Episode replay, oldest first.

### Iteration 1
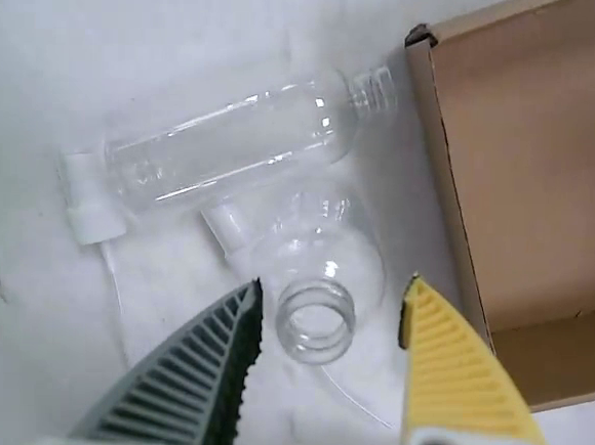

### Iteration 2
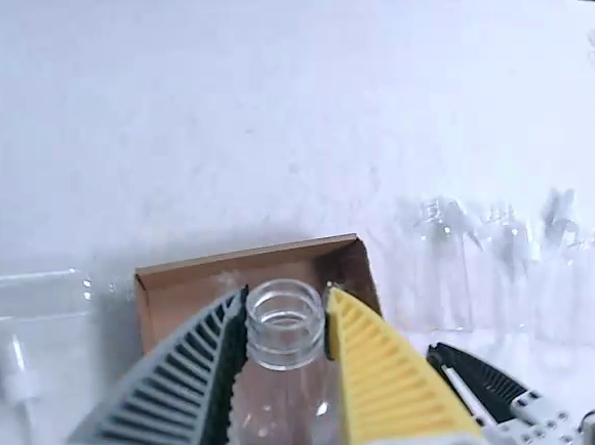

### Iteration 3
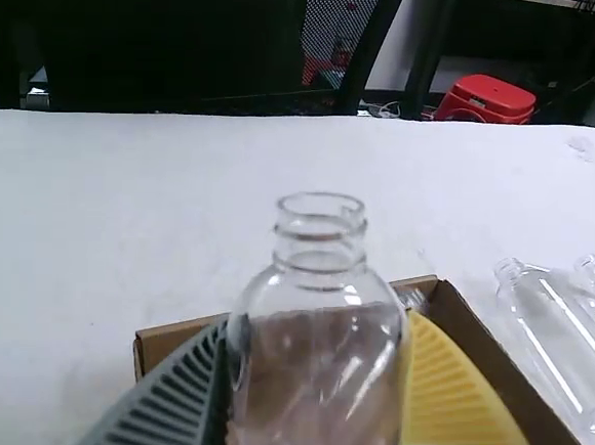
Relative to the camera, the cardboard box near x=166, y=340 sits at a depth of 189 millimetres.
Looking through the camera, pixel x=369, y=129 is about 495 millimetres away.
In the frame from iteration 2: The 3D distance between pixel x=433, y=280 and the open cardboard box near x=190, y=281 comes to 209 millimetres.
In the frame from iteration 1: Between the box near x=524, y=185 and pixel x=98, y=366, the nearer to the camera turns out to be the box near x=524, y=185.
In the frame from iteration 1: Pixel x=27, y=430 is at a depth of 259 millimetres.
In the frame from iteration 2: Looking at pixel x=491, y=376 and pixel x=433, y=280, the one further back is pixel x=433, y=280.
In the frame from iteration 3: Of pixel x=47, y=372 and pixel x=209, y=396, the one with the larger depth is pixel x=47, y=372.
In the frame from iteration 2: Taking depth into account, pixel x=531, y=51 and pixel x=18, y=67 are 530 millimetres apart.
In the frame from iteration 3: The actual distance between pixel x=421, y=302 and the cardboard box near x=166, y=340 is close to 137 millimetres.
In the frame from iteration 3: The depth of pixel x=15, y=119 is 390 millimetres.
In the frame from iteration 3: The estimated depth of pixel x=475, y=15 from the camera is 2102 millimetres.
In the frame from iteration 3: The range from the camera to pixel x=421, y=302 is 253 millimetres.
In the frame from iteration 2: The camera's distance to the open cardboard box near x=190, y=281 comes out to 355 millimetres.
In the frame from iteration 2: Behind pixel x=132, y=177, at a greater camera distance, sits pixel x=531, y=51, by 173 millimetres.
